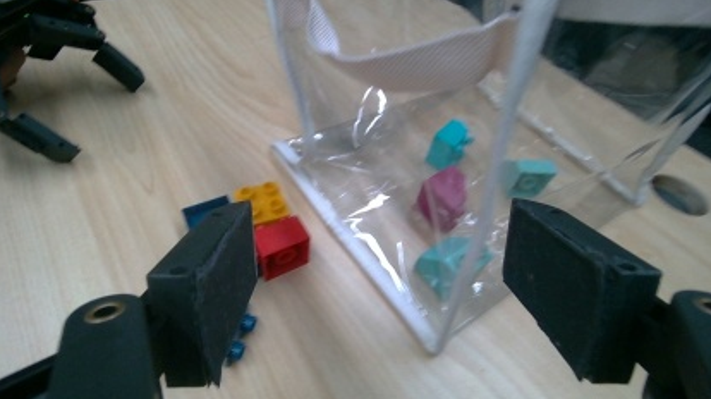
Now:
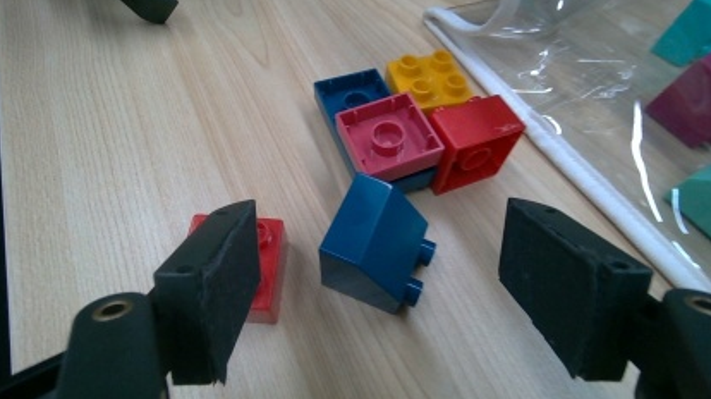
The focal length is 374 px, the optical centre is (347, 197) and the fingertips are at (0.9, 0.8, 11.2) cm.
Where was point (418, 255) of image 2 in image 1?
[240, 327]
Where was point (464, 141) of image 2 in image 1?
[270, 250]
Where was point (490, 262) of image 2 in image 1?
[296, 324]
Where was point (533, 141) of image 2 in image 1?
[335, 237]
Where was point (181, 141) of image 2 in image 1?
[81, 258]
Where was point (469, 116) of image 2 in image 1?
[275, 231]
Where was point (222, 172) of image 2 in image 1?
[113, 280]
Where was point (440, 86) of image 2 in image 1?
[267, 207]
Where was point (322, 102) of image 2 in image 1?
[187, 222]
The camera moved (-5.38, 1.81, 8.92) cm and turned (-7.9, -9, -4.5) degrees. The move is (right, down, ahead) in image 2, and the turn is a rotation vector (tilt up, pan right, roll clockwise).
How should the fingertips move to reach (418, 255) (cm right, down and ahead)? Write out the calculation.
Match in image 1: (240, 327)
Lens distortion: small
Corrected for the turn = (240, 327) rotated by (7.9, 9, 4.5) degrees = (297, 262)
Disparity in x = 297 - 418 = -121 px
Pixels from centre = 297 - 347 = -50 px
Depth = (focal length * move right - pixels from centre * move ahead) / disparity = (374 * (-5.38) - (-50) * 8.92) / (-121) = (-2012.12 - (-446)) / (-121) = -1566.12 / (-121) = 12.9 cm
Right of the camera = (x - centre x) * depth / focal length = (418 - 347) * 12.9 / 374 = 2.4 cm
Down from the camera = (y - centre y) * depth / focal length = (255 - 197) * 12.9 / 374 = 2.0 cm
From the fingertips = (right, down, depth) - fingertips = (2.4, 2.0, 12.9) - (0.9, 0.8, 11.2) = (1.5, 1.2, 1.7) cm
Would the fingertips close on that exact spot? maybe
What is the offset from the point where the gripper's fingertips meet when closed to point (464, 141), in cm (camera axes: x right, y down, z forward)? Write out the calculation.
Match in image 1: (270, 250)
Lens distortion: small
Corrected for the turn = (270, 250) rotated by (7.9, 9, 4.5) degrees = (328, 194)
Disparity in x = 328 - 464 = -136 px
Pixels from centre = 328 - 347 = -19 px
Depth = (focal length * move right - pixels from centre * move ahead) / disparity = (374 * (-5.38) - (-19) * 8.92) / (-136) = (-2012.12 - (-169.48)) / (-136) = -1842.64 / (-136) = 13.5 cm
Right of the camera = (x - centre x) * depth / focal length = (464 - 347) * 13.5 / 374 = 4.2 cm
Down from the camera = (y - centre y) * depth / focal length = (141 - 197) * 13.5 / 374 = -2.0 cm
From the fingertips = (right, down, depth) - fingertips = (4.2, -2.0, 13.5) - (0.9, 0.8, 11.2) = (3.3, -2.8, 2.3) cm
Would the fingertips close on that exact spot? no
